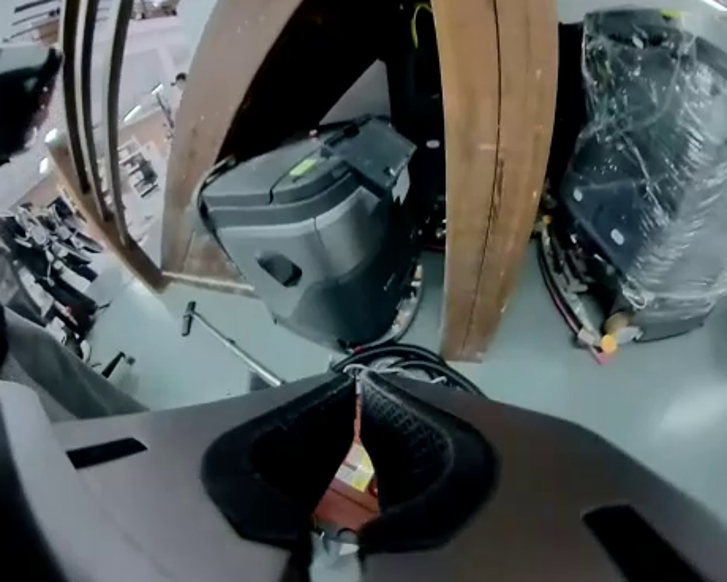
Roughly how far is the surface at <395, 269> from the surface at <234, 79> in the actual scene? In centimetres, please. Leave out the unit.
70.7
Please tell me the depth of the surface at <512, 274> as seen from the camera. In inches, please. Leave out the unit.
18.1
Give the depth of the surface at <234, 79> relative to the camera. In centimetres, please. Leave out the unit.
39.5
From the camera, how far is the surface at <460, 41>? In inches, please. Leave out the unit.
7.3
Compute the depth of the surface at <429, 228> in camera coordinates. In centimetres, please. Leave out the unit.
108.6
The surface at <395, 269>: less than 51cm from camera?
no
